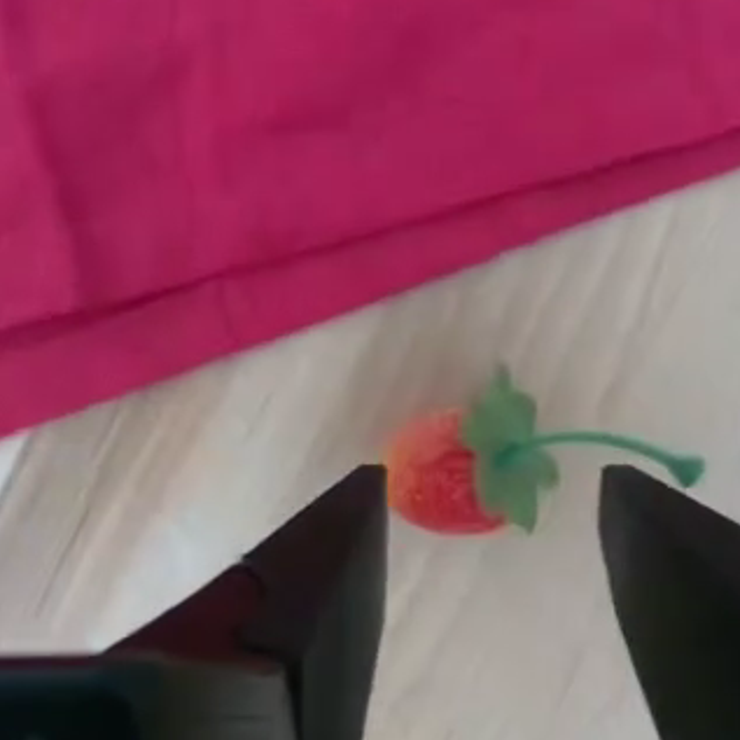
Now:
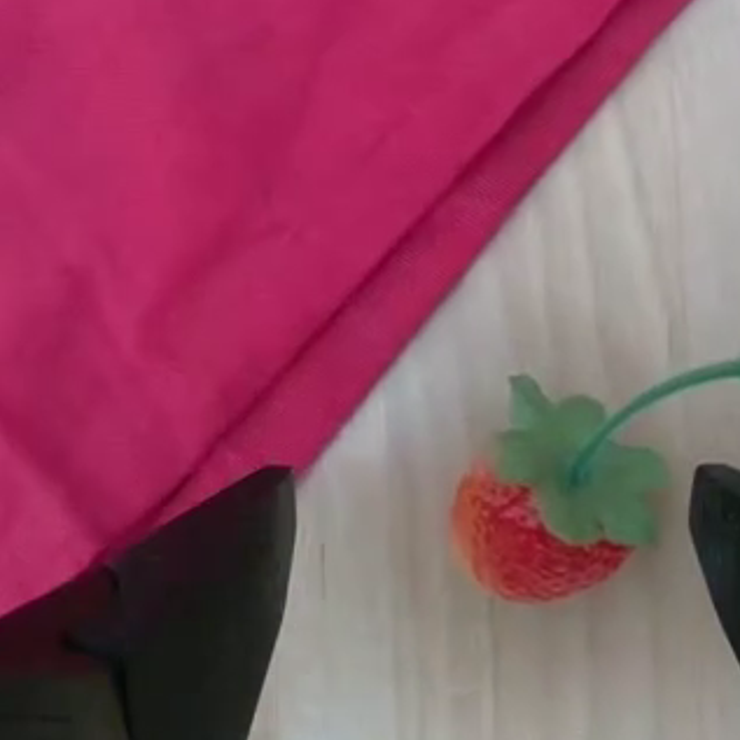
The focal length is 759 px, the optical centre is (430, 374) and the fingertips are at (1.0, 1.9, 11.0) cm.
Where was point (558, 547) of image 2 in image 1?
[467, 504]
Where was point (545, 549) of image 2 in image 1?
[456, 500]
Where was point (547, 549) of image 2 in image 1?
[458, 501]
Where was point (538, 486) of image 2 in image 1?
[477, 456]
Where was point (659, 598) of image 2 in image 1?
[493, 562]
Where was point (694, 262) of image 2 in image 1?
[654, 348]
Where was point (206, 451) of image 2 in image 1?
[214, 273]
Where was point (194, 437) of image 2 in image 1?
[211, 257]
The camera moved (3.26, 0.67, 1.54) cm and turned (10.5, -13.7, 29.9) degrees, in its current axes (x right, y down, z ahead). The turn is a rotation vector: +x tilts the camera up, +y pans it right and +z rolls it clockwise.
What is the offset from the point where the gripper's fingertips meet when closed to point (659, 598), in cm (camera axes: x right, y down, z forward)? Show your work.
Match in image 1: (493, 562)
Lens distortion: small
With the camera's turn undone = (493, 562) rotated by (-10.5, 13.7, -29.9) degrees = (823, 615)
Shift in x = 823 − 659 = 164 px
Pixels from centre = 823 − 430 = 393 px
Depth = (focal length × move right − pixels from centre × move ahead) ÷ shift = (759 × 3.26 − 393 × 1.54) ÷ 164 = (2474.34 − 605.22) ÷ 164 = 1869.12 ÷ 164 = 11.4 cm
Right of the camera = (x − centre x) × depth ÷ focal length = (659 − 430) × 11.4 ÷ 759 = 3.4 cm
Down from the camera = (y − centre y) × depth ÷ focal length = (598 − 374) × 11.4 ÷ 759 = 3.4 cm
From the fingertips = (right, down, depth) − fingertips = (3.4, 3.4, 11.4) − (1.0, 1.9, 11.0) = (2.4, 1.5, 0.4) cm
Would closing now pinch that exact spot? maybe
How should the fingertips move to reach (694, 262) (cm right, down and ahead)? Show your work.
Match in image 1: (654, 348)
Lens distortion: small
With the camera's turn undone = (654, 348) rotated by (-10.5, 13.7, -29.9) degrees = (849, 317)
Shift in x = 849 − 694 = 155 px
Pixels from centre = 849 − 430 = 419 px
Depth = (focal length × move right − pixels from centre × move ahead) ÷ shift = (759 × 3.26 − 419 × 1.54) ÷ 155 = (2474.34 − 645.26) ÷ 155 = 1829.08 ÷ 155 = 11.8 cm
Right of the camera = (x − centre x) × depth ÷ focal length = (694 − 430) × 11.8 ÷ 759 = 4.1 cm
Down from the camera = (y − centre y) × depth ÷ focal length = (262 − 374) × 11.8 ÷ 759 = -1.7 cm
From the fingertips = (right, down, depth) − fingertips = (4.1, -1.7, 11.8) − (1.0, 1.9, 11.0) = (3.1, -3.6, 0.8) cm
Would closing now pinch that exact spot? no
